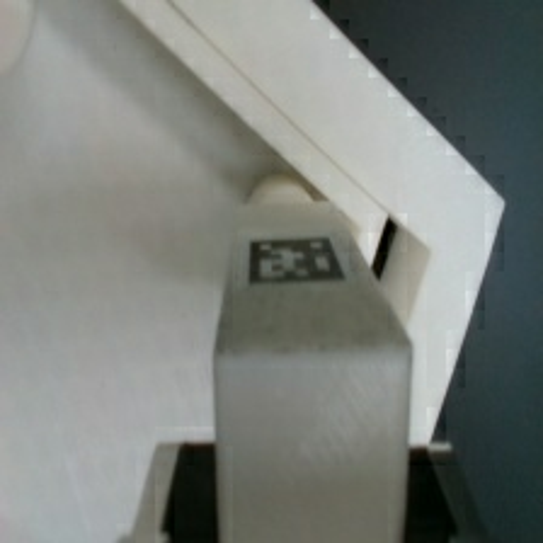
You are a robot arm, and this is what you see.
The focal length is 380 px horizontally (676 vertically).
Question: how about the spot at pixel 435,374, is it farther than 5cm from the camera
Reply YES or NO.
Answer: YES.

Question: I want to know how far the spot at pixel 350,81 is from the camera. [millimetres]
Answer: About 119mm.

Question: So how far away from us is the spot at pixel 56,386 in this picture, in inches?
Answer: About 6.0in.

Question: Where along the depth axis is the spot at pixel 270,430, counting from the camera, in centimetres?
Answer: About 6.1cm.

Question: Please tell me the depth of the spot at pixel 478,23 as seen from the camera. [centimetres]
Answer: About 14.8cm.

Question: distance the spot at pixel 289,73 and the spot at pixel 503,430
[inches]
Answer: About 5.2in.

